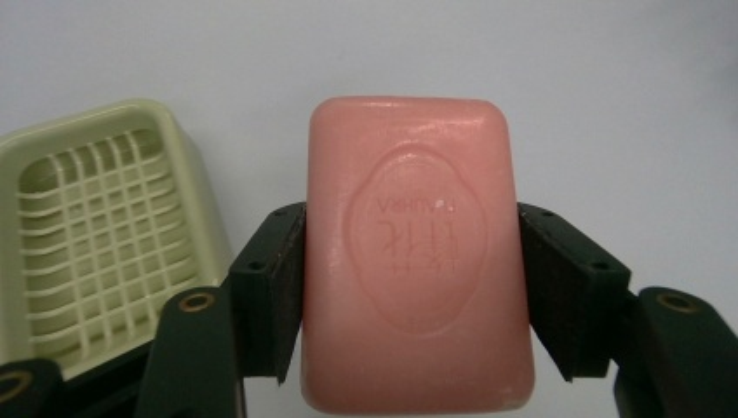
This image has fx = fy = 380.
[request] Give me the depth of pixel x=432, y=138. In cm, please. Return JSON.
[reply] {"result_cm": 9.0}
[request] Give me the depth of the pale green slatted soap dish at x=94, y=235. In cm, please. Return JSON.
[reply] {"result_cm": 16.9}
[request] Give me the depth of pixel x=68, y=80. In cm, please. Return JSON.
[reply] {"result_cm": 22.3}
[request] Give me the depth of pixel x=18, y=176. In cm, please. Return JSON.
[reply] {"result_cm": 17.2}
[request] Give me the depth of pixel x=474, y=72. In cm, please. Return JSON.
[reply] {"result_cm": 24.1}
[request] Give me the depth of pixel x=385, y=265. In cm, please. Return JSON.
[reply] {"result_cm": 8.3}
